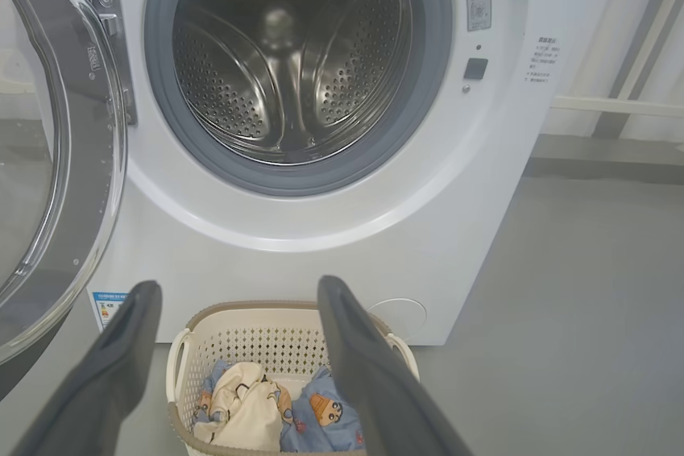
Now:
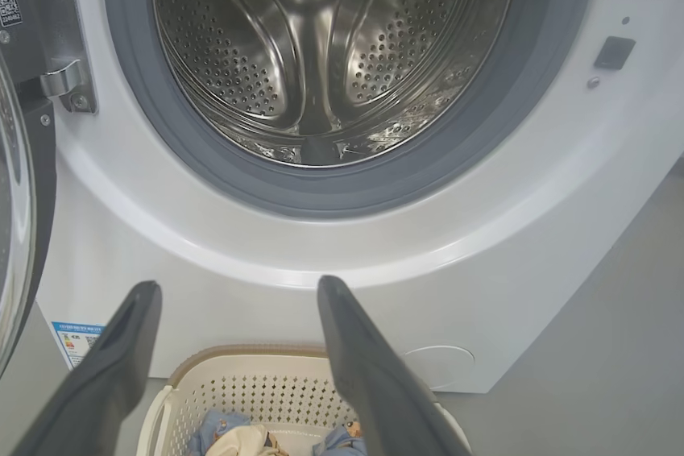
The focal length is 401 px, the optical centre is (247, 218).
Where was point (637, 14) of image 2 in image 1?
[485, 42]
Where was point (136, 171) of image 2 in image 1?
[162, 165]
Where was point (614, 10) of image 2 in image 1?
[469, 41]
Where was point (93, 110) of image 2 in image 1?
[134, 123]
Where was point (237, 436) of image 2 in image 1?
[240, 368]
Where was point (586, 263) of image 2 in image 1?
[492, 221]
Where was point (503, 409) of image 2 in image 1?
[458, 359]
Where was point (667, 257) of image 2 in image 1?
[607, 242]
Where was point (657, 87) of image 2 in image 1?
[506, 89]
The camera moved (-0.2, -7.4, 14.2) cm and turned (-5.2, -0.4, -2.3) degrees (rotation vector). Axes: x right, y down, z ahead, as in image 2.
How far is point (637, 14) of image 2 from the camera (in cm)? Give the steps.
Match in image 1: (485, 42)
Lens distortion: too large to triangulate
Depth ≈ 25.7 cm
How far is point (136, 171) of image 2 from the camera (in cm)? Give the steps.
Match in image 1: (162, 165)
Lens distortion: small
With the camera's turn undone = (162, 165) rotated by (5.2, 0.4, 2.3) degrees = (166, 124)
Shift in y = 124 − 171 = -47 px
Pixels from centre = 124 − 218 = -94 px
Depth = (focal length × move down − pixels from centre × move ahead) / shift = (401 × (-7.4) − (-94) × 14.2) / (-47) = (-2967.4 − (-1334.8)) / (-47) = -1632.6 / (-47) = 34.7 cm
